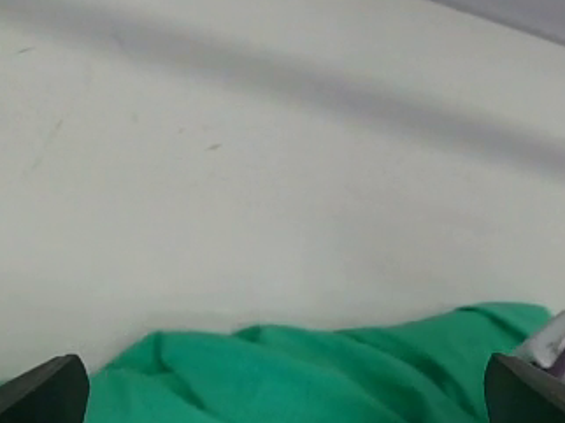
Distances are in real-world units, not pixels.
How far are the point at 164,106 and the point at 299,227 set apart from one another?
0.14 metres

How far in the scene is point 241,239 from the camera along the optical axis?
502 mm

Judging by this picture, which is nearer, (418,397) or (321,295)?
(418,397)

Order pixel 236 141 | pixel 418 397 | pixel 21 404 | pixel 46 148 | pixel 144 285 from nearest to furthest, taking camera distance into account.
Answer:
pixel 21 404, pixel 418 397, pixel 144 285, pixel 46 148, pixel 236 141

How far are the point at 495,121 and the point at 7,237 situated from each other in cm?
44.2

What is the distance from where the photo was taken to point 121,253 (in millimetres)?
468

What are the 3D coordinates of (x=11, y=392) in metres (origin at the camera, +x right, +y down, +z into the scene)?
(-0.046, 0.031, 0.115)

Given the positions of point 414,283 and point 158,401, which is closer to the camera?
point 158,401

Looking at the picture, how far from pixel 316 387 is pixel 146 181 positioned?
0.649 feet

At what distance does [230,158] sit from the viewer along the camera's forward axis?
0.54 meters

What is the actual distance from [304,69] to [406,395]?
313 millimetres

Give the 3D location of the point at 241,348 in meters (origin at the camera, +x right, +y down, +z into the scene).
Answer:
(-0.025, 0.084, 0.419)

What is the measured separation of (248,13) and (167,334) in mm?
332

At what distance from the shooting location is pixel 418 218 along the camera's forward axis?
56.1cm

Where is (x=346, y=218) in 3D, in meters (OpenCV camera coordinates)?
(0.050, 0.006, 0.539)

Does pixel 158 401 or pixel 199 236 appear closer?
pixel 158 401

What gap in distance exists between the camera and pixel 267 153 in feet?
1.81

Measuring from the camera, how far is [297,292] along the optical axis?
0.49 meters

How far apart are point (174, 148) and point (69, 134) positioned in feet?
0.25

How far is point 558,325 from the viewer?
316 mm

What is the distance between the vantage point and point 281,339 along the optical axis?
1.438 feet

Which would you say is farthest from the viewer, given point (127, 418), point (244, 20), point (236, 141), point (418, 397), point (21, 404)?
point (244, 20)

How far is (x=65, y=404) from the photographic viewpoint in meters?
0.14
